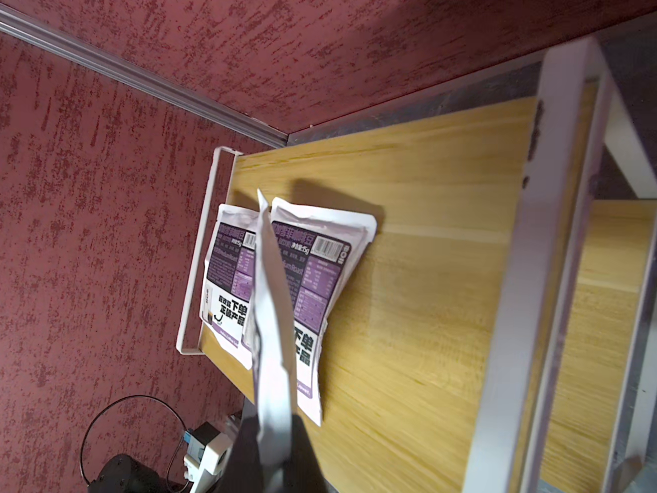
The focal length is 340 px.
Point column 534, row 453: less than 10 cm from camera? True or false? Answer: False
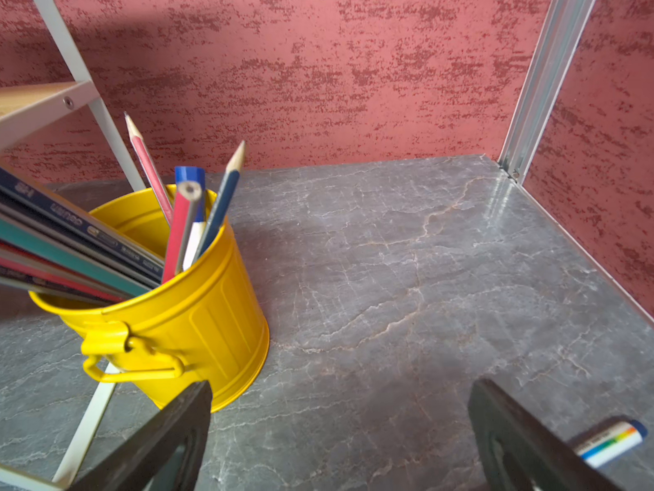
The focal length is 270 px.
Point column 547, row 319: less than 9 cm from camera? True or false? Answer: False
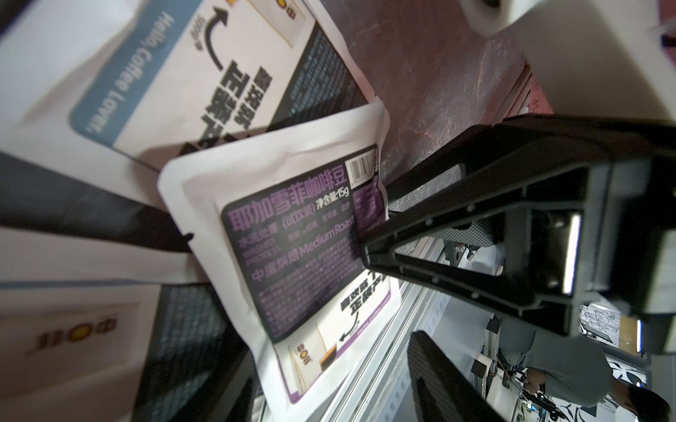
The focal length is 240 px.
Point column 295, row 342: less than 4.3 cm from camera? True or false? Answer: False
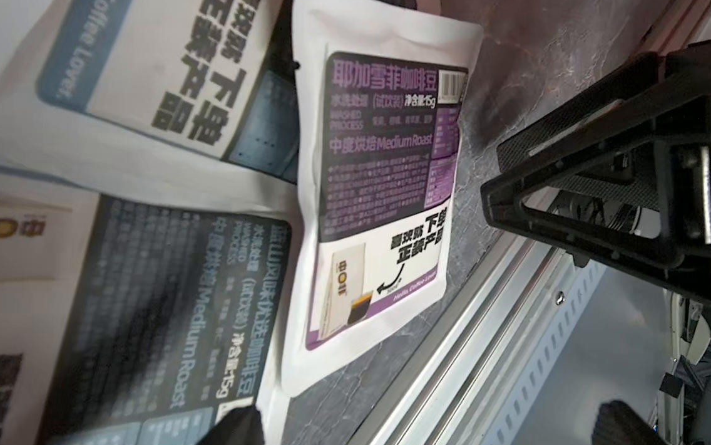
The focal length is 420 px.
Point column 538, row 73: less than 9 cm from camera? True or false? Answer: False
